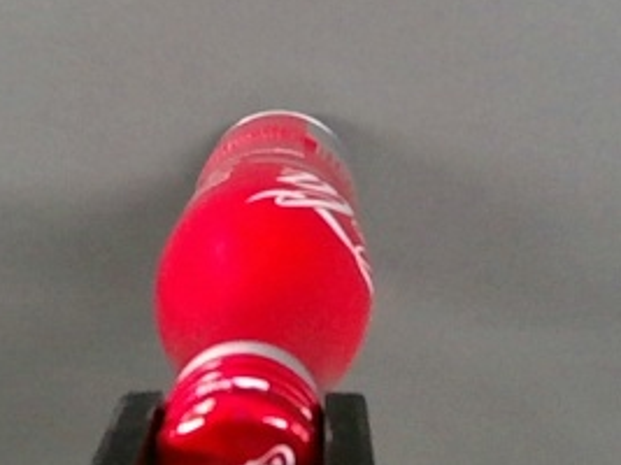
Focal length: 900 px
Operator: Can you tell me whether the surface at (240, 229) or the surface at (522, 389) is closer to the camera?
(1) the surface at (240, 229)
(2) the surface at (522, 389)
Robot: 1
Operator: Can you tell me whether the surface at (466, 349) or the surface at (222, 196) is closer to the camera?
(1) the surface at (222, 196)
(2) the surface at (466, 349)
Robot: 1
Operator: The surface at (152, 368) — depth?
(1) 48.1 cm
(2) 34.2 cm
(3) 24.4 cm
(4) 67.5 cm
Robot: 2
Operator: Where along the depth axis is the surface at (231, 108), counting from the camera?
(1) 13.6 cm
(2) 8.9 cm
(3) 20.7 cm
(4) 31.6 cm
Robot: 4
